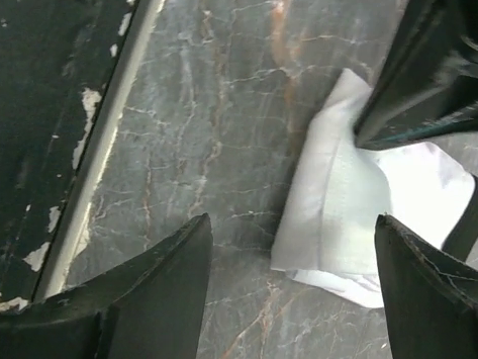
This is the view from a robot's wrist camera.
[INFO] Euclidean distance to the white cloth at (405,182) from fingertips (m): 0.10
